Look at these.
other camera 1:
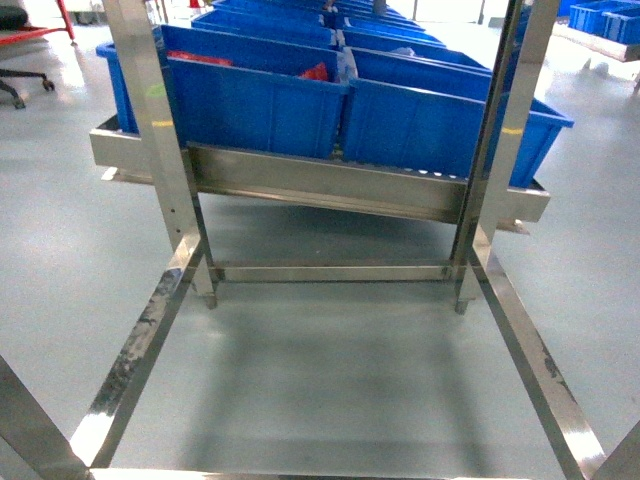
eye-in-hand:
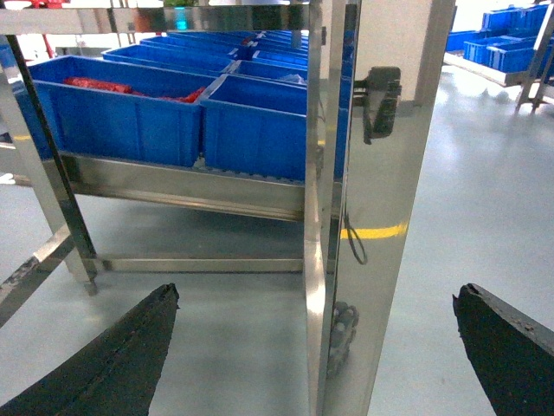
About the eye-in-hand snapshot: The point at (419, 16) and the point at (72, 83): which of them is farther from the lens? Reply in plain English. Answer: Between the point at (419, 16) and the point at (72, 83), the object deeper in the scene is the point at (72, 83).
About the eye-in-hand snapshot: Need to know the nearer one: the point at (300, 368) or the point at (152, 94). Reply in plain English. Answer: Comparing the point at (300, 368) and the point at (152, 94), the smaller distance from the camera belongs to the point at (300, 368).
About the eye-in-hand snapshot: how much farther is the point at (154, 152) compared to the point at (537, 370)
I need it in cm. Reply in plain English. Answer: Along the optical axis, the point at (154, 152) is offset behind the point at (537, 370) by 79.9cm.
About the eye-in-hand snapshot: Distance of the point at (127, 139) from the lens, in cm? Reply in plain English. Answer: The z-distance from the camera to the point at (127, 139) is 85.0cm.
